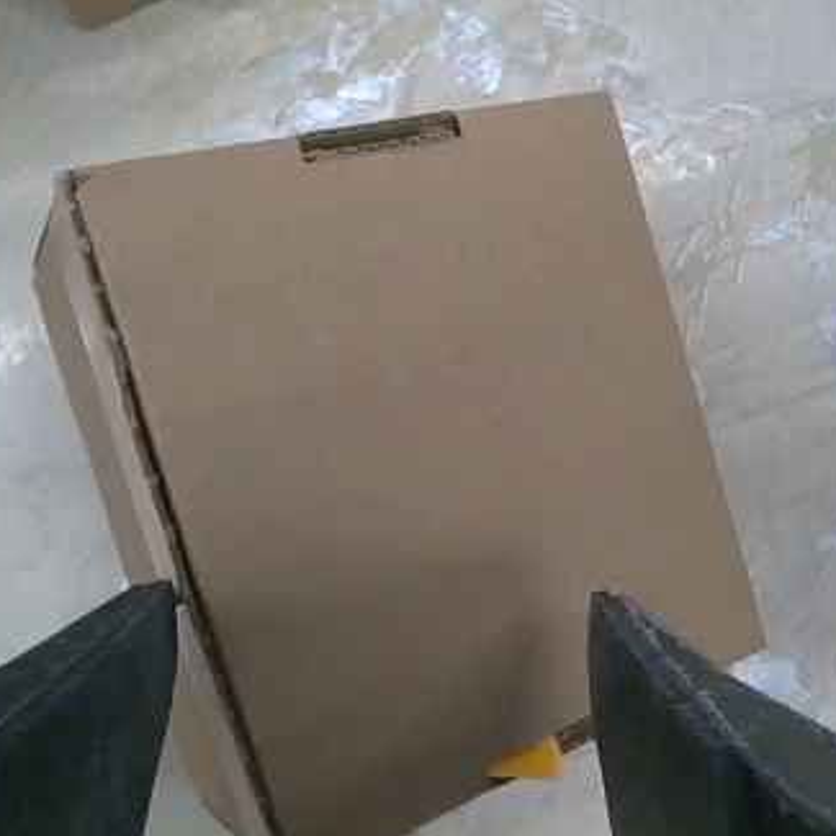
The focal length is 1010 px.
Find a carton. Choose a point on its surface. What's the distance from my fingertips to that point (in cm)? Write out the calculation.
Where the fingertips would meet: at (380, 621), depth ≈ 14.8 cm
Carton: at (376, 369), depth ≈ 15.6 cm
Forward = object depth − fingertip depth = 15.6 − 14.8 = 0.8 cm
Right of the fingertips ≈ -0.1 cm
Down from the fingertips ≈ -3.8 cm
Total distance = √(forward² + right² + down²) = √(0.8² + (-0.1)² + (-3.8)²) = 3.9 cm
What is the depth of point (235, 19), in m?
0.234
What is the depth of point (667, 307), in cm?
18.1
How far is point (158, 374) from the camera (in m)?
0.143
